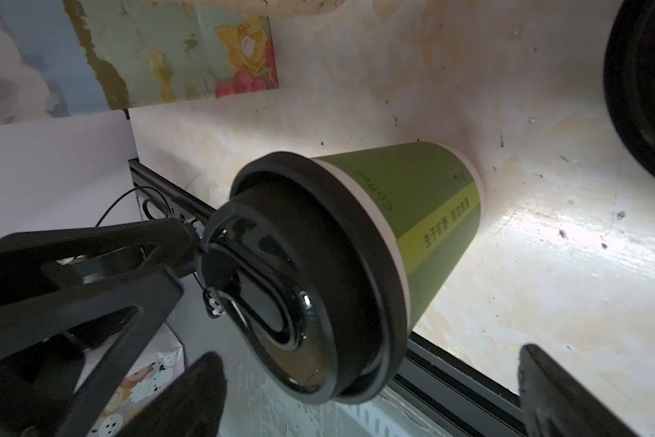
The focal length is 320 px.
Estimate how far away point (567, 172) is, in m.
0.154
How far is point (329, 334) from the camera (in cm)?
9.4
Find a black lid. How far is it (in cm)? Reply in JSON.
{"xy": [298, 275], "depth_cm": 9.7}
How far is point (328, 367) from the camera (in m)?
0.098
